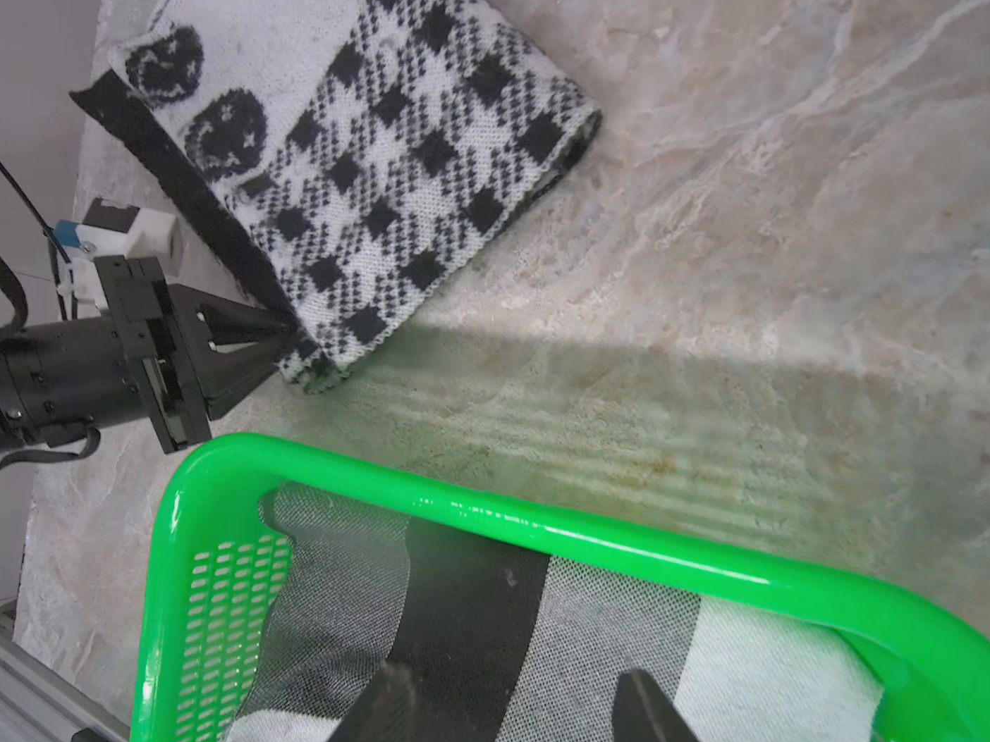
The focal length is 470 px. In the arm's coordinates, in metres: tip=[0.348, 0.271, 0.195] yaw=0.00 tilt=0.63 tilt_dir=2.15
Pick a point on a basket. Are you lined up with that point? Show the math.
Basket: pixel (659, 552)
Where the gripper would land if it went straight down: (604, 567)
Gap right in the image ≈ 0.020 m
Gap up in the image ≈ 0.008 m
Image right, in the arm's axes = (cos(yaw), sin(yaw)) = (cos(0.00), sin(0.00)) = (1.000, 0.000)
Image up, in the arm's axes = (-sin(yaw), cos(yaw)) = (0.000, 1.000)
Move = gap right × image right + gap up × image up = 0.020 × (1.000, 0.000) + 0.008 × (0.000, 1.000) = (0.020, 0.008) m
New position = tip + move = (0.348, 0.271) + (0.020, 0.008) = (0.368, 0.279) m
Length of the move = √(0.020² + 0.008²) = 0.022 m
Lined up (within 0.02 m)? 0.022 ≥ 0.02, so no
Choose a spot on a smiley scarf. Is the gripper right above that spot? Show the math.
Smiley scarf: pixel (395, 169)
Where the gripper would land if it went straight down: (604, 567)
Gap right in the image ≈ -0.148 m
Gap up in the image ≈ 0.202 m
Image right, in the arm's axes = (cos(yaw), sin(yaw)) = (cos(0.00), sin(0.00)) = (1.000, 0.000)
Image up, in the arm's axes = (-sin(yaw), cos(yaw)) = (0.000, 1.000)
Move = gap right × image right + gap up × image up = -0.148 × (1.000, 0.000) + 0.202 × (0.000, 1.000) = (-0.148, 0.202) m
New position = tip + move = (0.348, 0.271) + (-0.148, 0.202) = (0.200, 0.473) m
Length of the move = √((-0.148)² + 0.202²) = 0.250 m
Lined up (within 0.02 m)? 0.250 ≥ 0.02, so no
